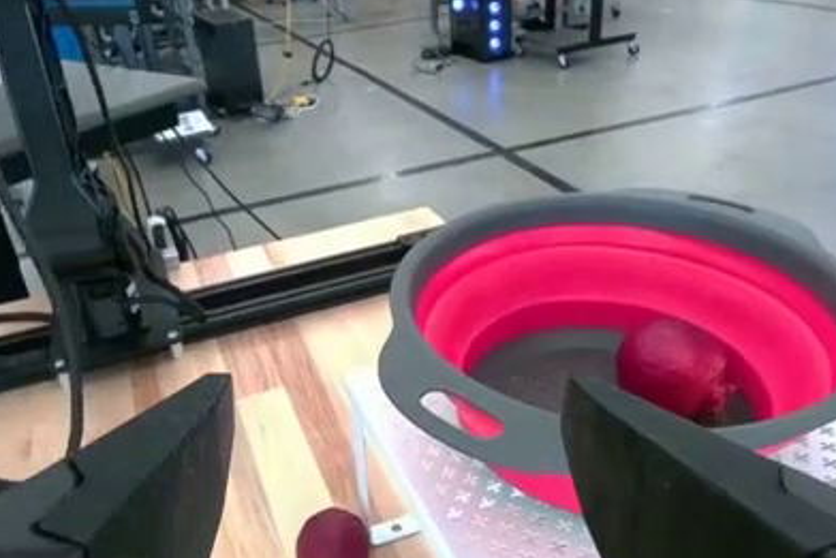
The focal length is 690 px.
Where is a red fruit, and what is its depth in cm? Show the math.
Pixel: (336, 537)
Edges: (298, 553), (368, 553)
Apparent size = 368 − 298 = 70 px
Real size ≈ 4.4 cm
Distance from the camera = focal length × real size / apparent size = 690 × 4.4 / 70 = 43.4 cm
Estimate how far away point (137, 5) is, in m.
0.801
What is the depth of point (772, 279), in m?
0.332
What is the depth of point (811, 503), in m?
0.065
